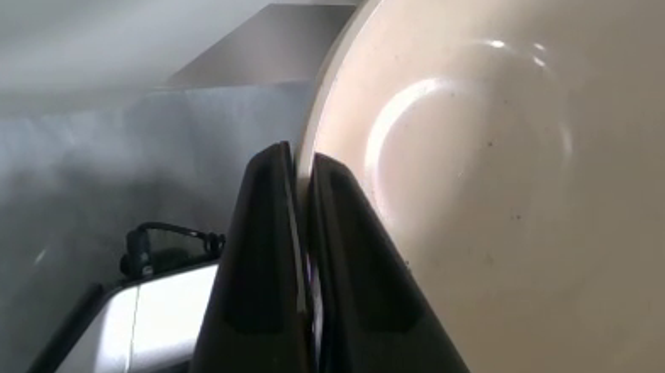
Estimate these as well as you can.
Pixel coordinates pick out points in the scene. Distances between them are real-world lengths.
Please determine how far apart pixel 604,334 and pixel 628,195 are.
1.8in.

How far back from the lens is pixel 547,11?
6.9in.

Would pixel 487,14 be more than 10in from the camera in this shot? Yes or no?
No.

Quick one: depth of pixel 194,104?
30.5in.

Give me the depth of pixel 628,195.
7.6in.

